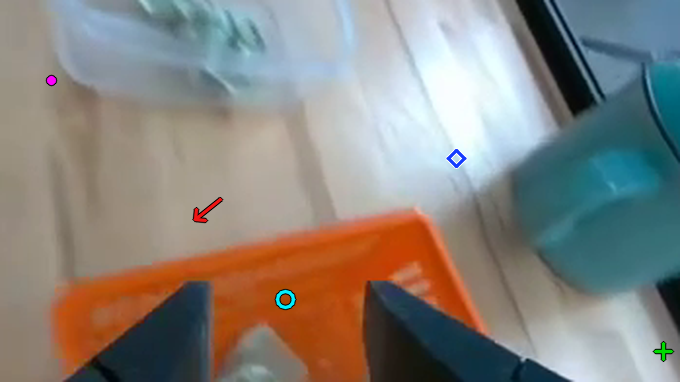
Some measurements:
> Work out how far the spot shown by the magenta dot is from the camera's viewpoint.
26.2 centimetres
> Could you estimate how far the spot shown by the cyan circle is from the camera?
25.7 centimetres
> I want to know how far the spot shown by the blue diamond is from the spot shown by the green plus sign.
16.5 centimetres
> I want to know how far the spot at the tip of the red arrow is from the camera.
26.9 centimetres
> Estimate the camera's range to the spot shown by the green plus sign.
39.7 centimetres
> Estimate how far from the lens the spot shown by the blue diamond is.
38.4 centimetres
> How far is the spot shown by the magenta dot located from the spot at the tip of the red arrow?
8.7 centimetres
